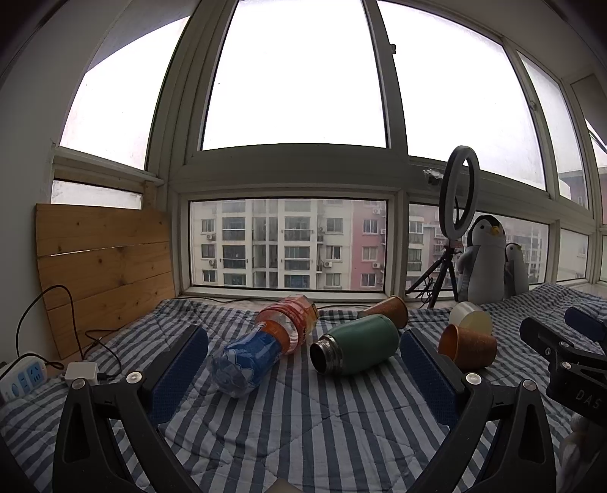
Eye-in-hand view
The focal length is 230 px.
**Question:** Tell me the distance between the camera and the spot at x=201, y=397.
(A) 22.6 cm
(B) 100.7 cm
(C) 47.7 cm
**Answer:** (A)

**Question:** The spot at x=409, y=186 is how far from the camera?
(A) 120.0 cm
(B) 85.1 cm
(C) 60.3 cm
**Answer:** (C)

**Question:** Find the distance between the spot at x=347, y=383 and the camera.
(A) 19.6 cm
(B) 27.6 cm
(C) 9.8 cm
(D) 13.9 cm
**Answer:** (B)

